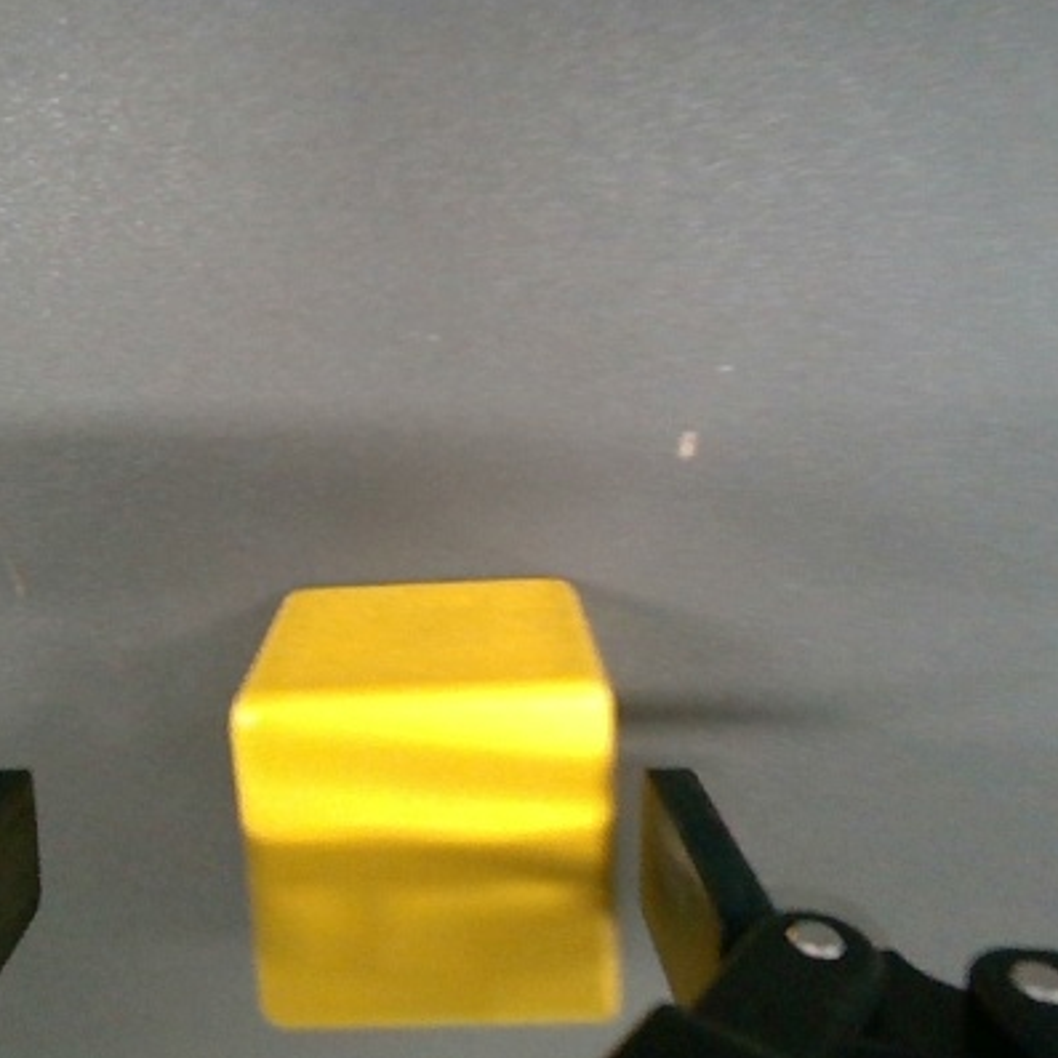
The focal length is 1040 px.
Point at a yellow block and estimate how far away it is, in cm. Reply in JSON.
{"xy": [422, 728], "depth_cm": 12.9}
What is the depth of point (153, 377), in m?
0.178
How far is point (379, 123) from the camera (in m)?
0.170
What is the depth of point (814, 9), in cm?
16.4
